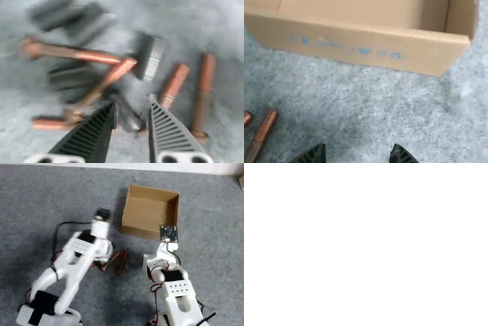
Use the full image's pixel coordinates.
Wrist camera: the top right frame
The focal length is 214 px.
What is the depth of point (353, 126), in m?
0.17
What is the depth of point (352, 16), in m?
0.19
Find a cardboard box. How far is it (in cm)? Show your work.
Location: (350, 42)
Edge pixels: (252, 35), (474, 35)
Size in pixels = 474 - 252 = 222 px
Actual size ≈ 15.4 cm
Depth = focal length * actual size / size in pixels = 214 * 15.4 / 222 = 14.8 cm
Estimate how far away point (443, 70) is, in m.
0.16
